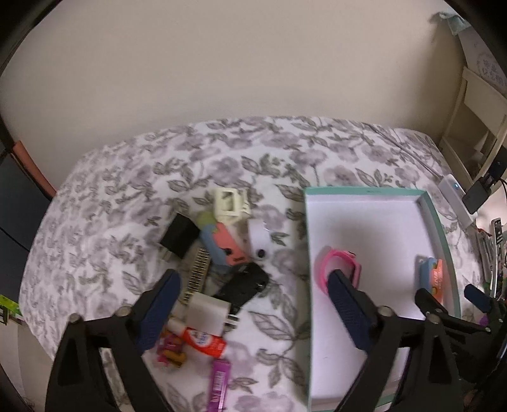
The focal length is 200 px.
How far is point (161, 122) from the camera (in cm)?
47.8
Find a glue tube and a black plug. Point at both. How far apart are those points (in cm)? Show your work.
Glue tube: pixel (204, 342), depth ≈ 17.7 cm
Black plug: pixel (179, 238), depth ≈ 23.9 cm
Gap across the image ≈ 11.8 cm
Depth gap = 23.9 - 17.7 = 6.2 cm
Straight-line distance = sqrt(gap across the image^2 + depth gap^2) = sqrt(11.8^2 + 6.2^2) = 13.3 cm
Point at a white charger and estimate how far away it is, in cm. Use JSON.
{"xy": [209, 312], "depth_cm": 18.1}
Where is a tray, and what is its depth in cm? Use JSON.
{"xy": [371, 192], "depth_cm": 25.4}
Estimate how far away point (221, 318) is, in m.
0.182
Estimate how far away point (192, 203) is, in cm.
31.2
